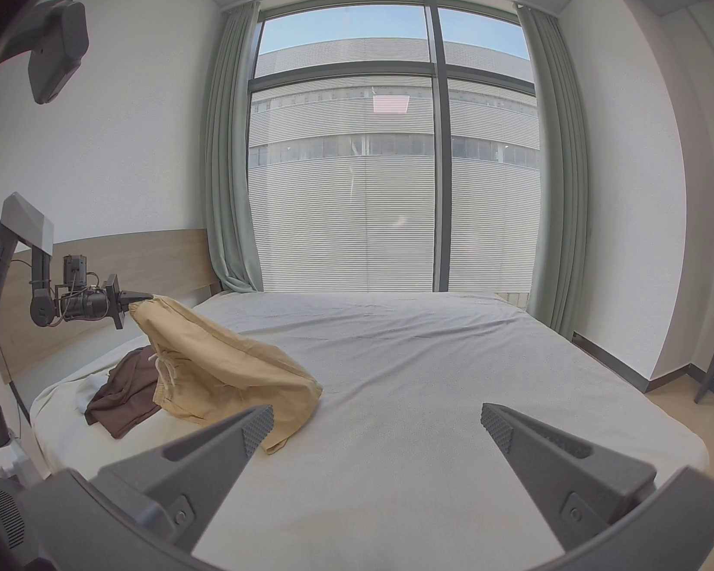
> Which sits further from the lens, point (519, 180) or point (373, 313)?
point (519, 180)
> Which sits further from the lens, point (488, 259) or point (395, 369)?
point (488, 259)
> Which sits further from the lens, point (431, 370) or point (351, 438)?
point (431, 370)
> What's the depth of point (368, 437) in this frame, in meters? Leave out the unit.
0.389
